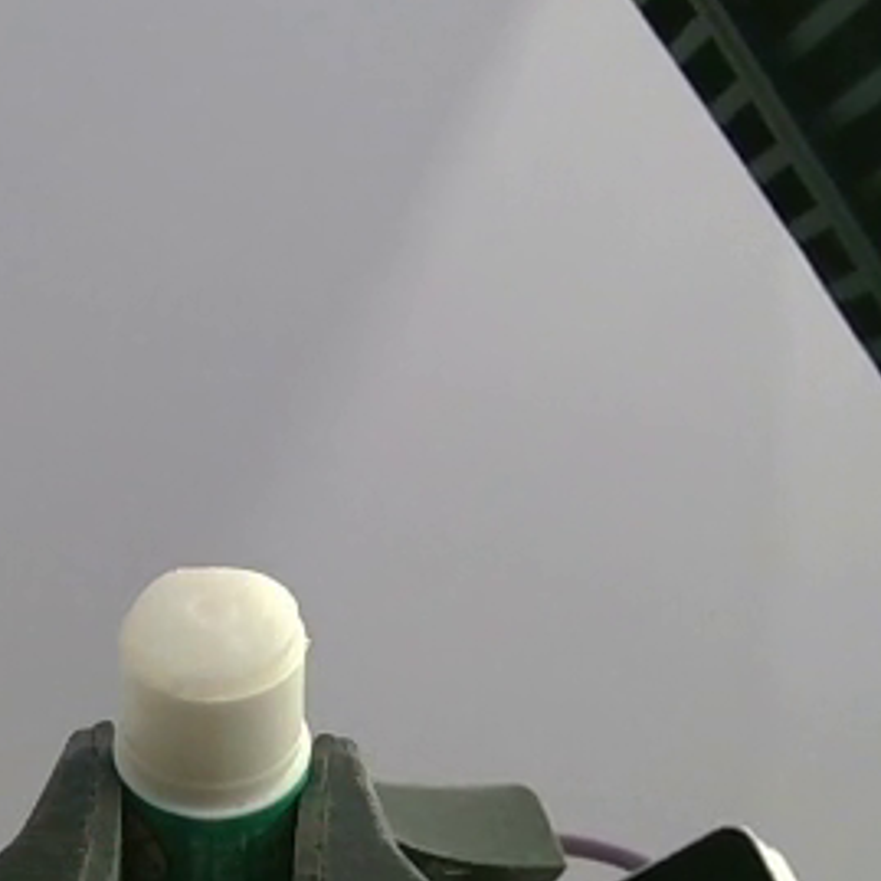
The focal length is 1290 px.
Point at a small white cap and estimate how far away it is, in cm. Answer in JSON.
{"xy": [214, 741], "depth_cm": 11.7}
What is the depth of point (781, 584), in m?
0.800
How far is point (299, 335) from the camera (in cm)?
78.5
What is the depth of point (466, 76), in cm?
79.6
